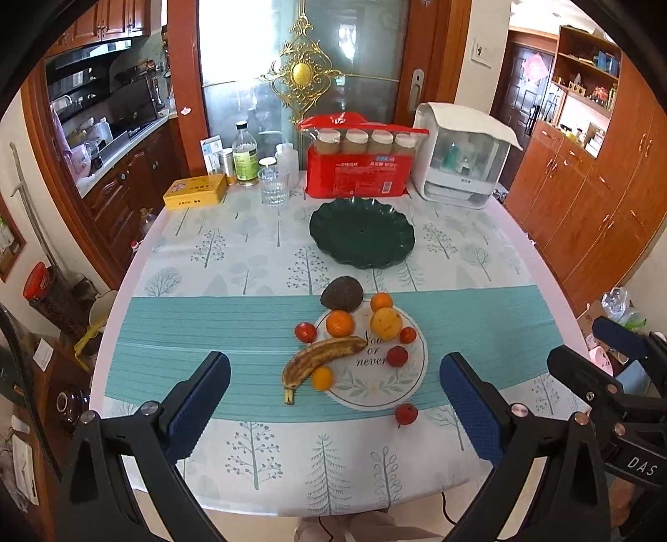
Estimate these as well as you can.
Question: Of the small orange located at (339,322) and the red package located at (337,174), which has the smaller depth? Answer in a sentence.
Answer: Of the small orange located at (339,322) and the red package located at (337,174), the lower depth value goes to the small orange.

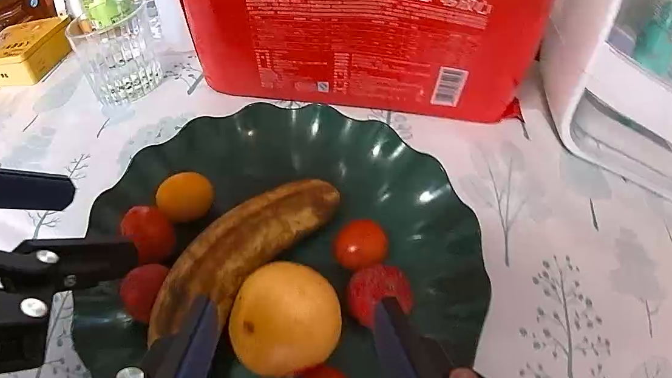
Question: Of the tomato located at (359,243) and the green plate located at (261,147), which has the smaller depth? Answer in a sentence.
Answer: Of the tomato located at (359,243) and the green plate located at (261,147), the lower depth value goes to the tomato.

